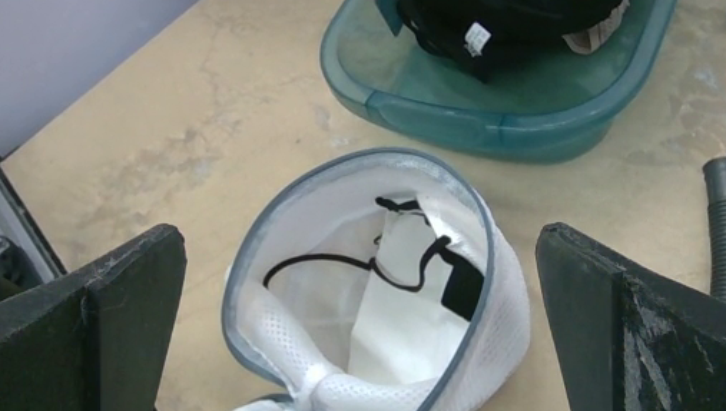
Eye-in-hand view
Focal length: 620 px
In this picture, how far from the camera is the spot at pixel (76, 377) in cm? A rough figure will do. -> 10 centimetres
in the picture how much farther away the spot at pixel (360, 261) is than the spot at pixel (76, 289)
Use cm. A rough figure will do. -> 34 centimetres
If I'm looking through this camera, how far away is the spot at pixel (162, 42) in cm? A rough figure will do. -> 72 centimetres
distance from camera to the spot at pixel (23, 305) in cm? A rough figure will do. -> 9 centimetres
